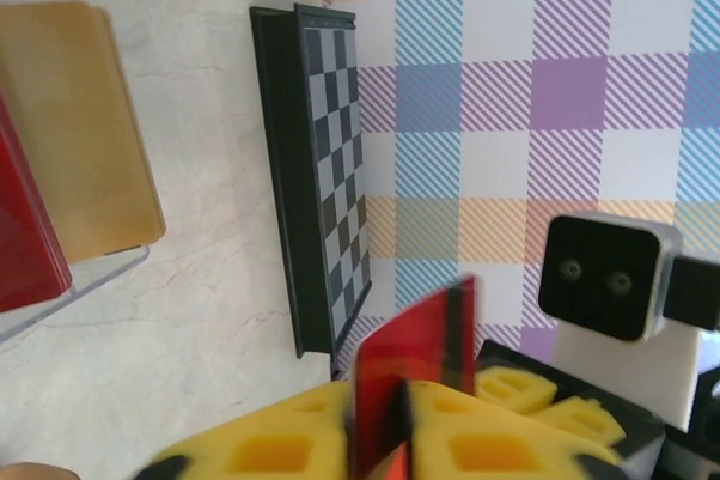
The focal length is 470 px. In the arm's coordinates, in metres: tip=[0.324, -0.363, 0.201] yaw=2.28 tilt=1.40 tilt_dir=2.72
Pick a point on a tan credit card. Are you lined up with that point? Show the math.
Tan credit card: pixel (62, 79)
Going straight down, the gripper lands: left of the image
Error right in the image ≈ 0.039 m
Error up in the image ≈ 0.084 m
Image right, in the arm's axes = (cos(yaw), sin(yaw)) = (cos(2.28), sin(2.28)) = (-0.651, 0.759)
Image up, in the arm's axes = (-sin(yaw), cos(yaw)) = (-0.759, -0.651)
Move = error right · image right + error up · image up = 0.039 · (-0.651, 0.759) + 0.084 · (-0.759, -0.651) = (-0.089, -0.025) m
Target = tip + move = (0.324, -0.363) + (-0.089, -0.025) = (0.235, -0.388) m
Length of the move = √((-0.089)² + (-0.025)²) = 0.092 m
Lined up (within 0.02 m)? 0.092 ≥ 0.02, so no
